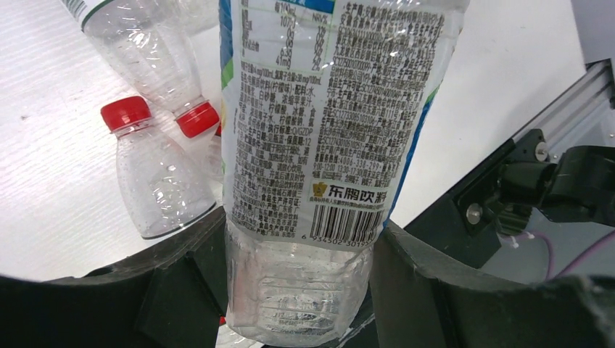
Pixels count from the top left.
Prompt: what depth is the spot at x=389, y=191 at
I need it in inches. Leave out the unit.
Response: 3.6

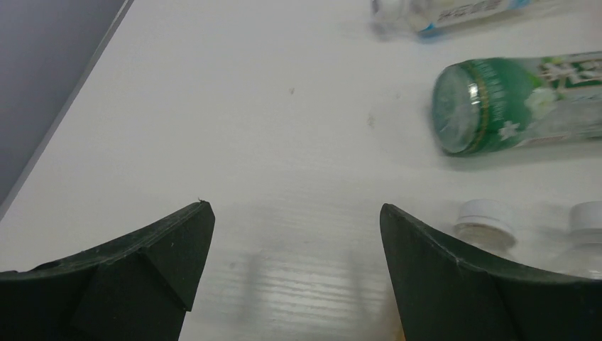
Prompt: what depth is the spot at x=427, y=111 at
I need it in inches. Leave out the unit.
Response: 10.1

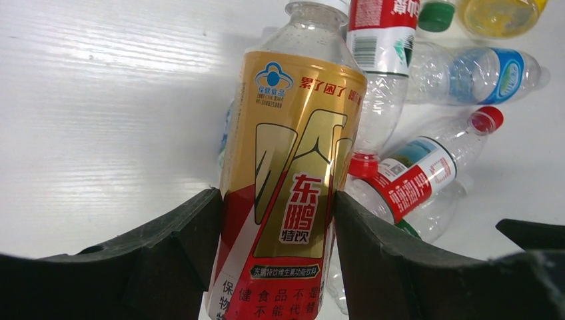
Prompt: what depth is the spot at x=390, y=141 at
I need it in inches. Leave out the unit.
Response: 13.7

